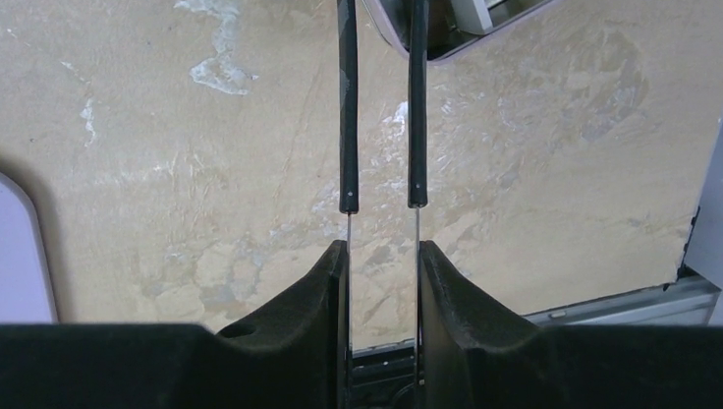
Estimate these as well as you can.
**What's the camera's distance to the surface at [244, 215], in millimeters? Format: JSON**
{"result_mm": 301}

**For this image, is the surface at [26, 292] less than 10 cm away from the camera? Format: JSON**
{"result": false}

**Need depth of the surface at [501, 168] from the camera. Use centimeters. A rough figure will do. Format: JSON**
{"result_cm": 31}

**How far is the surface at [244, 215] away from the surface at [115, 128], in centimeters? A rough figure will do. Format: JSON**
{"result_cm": 9}

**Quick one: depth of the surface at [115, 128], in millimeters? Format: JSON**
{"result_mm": 263}

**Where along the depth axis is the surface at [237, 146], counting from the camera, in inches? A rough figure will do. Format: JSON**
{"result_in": 11}

